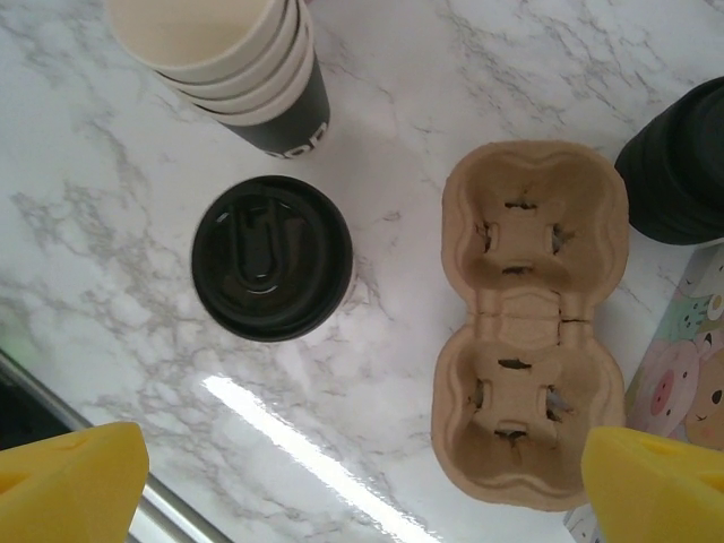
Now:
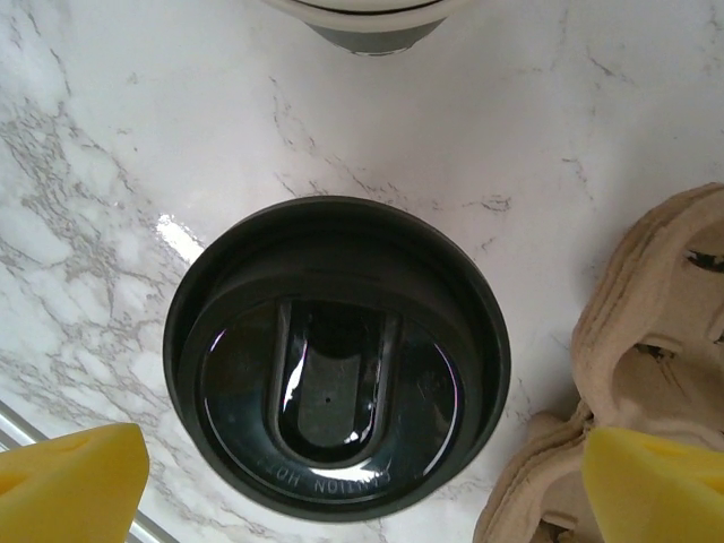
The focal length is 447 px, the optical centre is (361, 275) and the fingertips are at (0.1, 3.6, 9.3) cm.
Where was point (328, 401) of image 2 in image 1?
[256, 249]
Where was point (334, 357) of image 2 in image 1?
[254, 228]
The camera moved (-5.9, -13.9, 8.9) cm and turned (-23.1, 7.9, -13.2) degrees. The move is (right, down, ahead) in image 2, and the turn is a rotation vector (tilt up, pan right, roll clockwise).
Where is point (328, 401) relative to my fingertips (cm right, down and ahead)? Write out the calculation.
Match in image 1: (256, 249)
Lens distortion: small
Corrected for the turn = (256, 249) rotated by (23.1, -7.9, 13.2) degrees = (203, 11)
Shift in y = 11 - 401 = -390 px
Pixels from centre = 11 - 275 = -264 px
Depth = (focal length * move down - pixels from centre * move ahead) / shift = (447 * (-13.9) - (-264) * 8.9) / (-390) = (-6213.3 - (-2349.6)) / (-390) = -3863.7 / (-390) = 9.9 cm
Right of the camera = (x - centre x) * depth / focal length = (328 - 361) * 9.9 / 447 = -0.7 cm
Down from the camera = (y - centre y) * depth / focal length = (401 - 275) * 9.9 / 447 = 2.8 cm
Offset = (right, down, depth) - fingertips = (-0.7, 2.8, 9.9) - (0.1, 3.6, 9.3) = (-0.8, -0.8, 0.6) cm
Would the fingertips close on that exact spot? maybe
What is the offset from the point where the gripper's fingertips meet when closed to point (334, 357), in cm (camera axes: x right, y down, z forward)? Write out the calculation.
Match in image 1: (254, 228)
Lens distortion: small
Corrected for the turn = (254, 228) rotated by (23.1, -7.9, 13.2) degrees = (204, -18)
Shift in y = -18 - 357 = -375 px
Pixels from centre = -18 - 275 = -293 px
Depth = (focal length * move down - pixels from centre * move ahead) / shift = (447 * (-13.9) - (-293) * 8.9) / (-375) = (-6213.3 - (-2607.7)) / (-375) = -3605.6 / (-375) = 9.6 cm
Right of the camera = (x - centre x) * depth / focal length = (334 - 361) * 9.6 / 447 = -0.6 cm
Down from the camera = (y - centre y) * depth / focal length = (357 - 275) * 9.6 / 447 = 1.8 cm
Offset = (right, down, depth) - fingertips = (-0.6, 1.8, 9.6) - (0.1, 3.6, 9.3) = (-0.7, -1.8, 0.3) cm
Would the fingertips close on that exact spot? maybe
